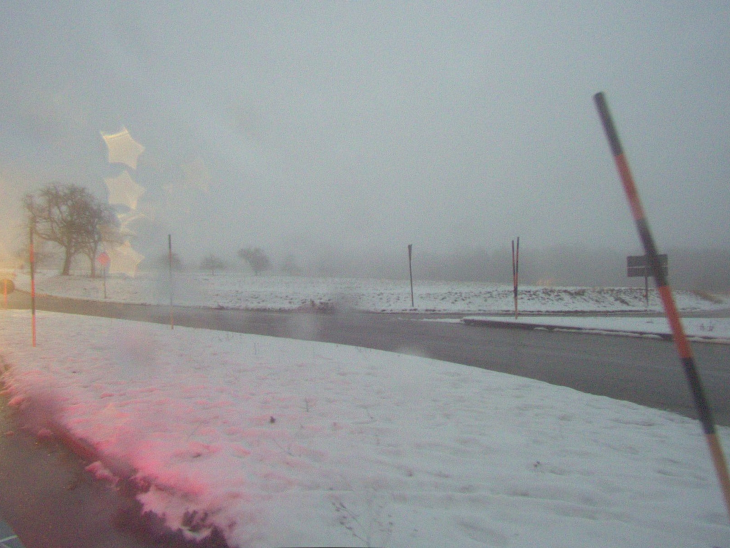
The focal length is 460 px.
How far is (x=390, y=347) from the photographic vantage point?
9157mm

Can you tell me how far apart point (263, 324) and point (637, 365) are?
9301mm

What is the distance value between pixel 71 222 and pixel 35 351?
1791 inches

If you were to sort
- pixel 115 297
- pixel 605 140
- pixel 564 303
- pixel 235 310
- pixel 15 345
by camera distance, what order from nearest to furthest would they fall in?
pixel 605 140, pixel 15 345, pixel 235 310, pixel 564 303, pixel 115 297

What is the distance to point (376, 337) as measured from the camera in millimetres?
10556

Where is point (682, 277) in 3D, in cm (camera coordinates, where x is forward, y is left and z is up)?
(217, -143, -2)

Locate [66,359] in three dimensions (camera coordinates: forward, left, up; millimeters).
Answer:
(7026, 4820, -1347)

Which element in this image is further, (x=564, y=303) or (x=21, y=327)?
(x=564, y=303)

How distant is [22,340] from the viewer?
29.7ft

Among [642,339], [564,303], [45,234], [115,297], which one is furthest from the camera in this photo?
[45,234]

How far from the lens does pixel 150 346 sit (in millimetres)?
7740

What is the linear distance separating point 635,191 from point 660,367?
246 inches

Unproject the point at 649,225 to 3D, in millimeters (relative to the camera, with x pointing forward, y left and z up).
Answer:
(2246, -1330, 223)

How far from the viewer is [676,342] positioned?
35.0 ft

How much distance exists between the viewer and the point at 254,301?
79.9 feet

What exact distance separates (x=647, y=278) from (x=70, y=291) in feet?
136

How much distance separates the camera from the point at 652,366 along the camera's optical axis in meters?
7.42

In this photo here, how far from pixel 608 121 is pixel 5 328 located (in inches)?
554

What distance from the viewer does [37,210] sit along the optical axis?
41.3 m

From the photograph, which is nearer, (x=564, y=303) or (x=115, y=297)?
(x=564, y=303)

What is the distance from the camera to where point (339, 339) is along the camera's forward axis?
33.3 feet

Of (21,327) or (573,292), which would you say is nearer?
(21,327)

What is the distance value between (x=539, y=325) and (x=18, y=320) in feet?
48.8
